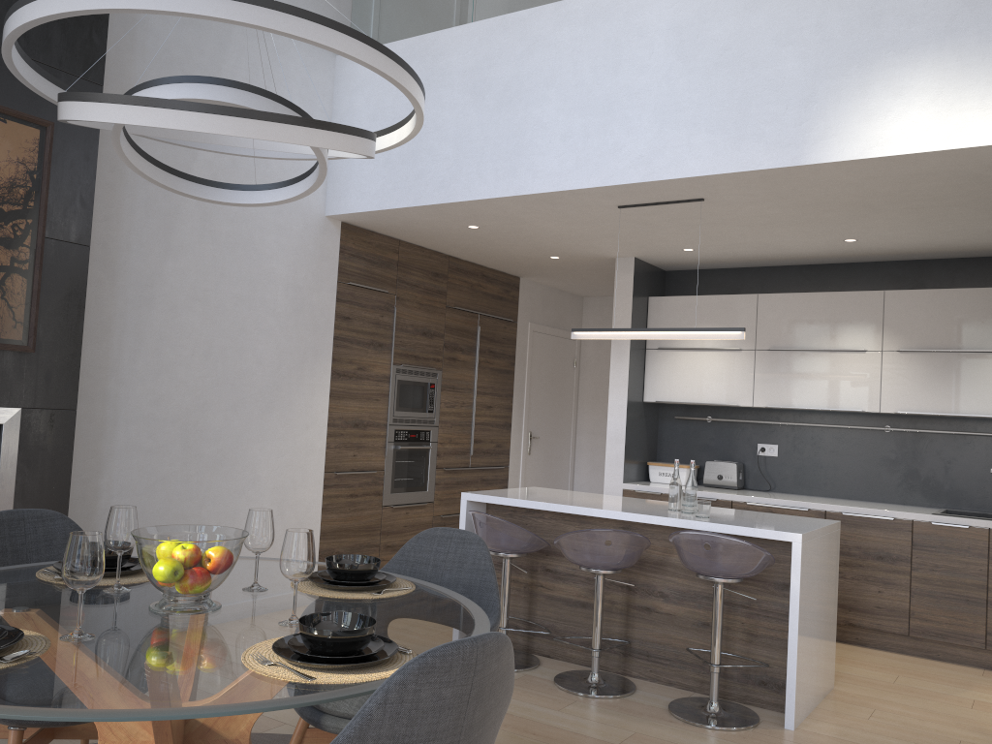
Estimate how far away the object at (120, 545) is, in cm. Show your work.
Opposite edges: (130, 505), (114, 592)
Actual size ≈ 23.5 cm
Apparent size = √((130 − 114)² + (592 − 505)²) = 88 px
Focal length ≈ 860 px
Depth = focal length × actual size / apparent size = 860 × 23.5 / 88 = 229.7 cm
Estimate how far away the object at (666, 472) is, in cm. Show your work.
Opposite edges: (648, 471), (688, 474)
Actual size ≈ 30.4 cm
Apparent size = √((688 − 648)² + (474 − 471)²) = 40 px
Depth = focal length × actual size / apparent size = 860 × 30.4 / 40 = 653.6 cm
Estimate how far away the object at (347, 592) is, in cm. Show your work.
Opposite edges: (300, 590), (415, 587)
Actual size ≈ 33.8 cm
Apparent size = √((415 − 300)² + (590 − 587)²) = 115 px
Depth = focal length × actual size / apparent size = 860 × 33.8 / 115 = 252.8 cm
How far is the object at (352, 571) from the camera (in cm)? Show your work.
Opposite edges: (311, 576), (395, 579)
Actual size ≈ 24.6 cm
Apparent size = √((395 − 311)² + (579 − 576)²) = 84 px
Depth = focal length × actual size / apparent size = 860 × 24.6 / 84 = 251.9 cm
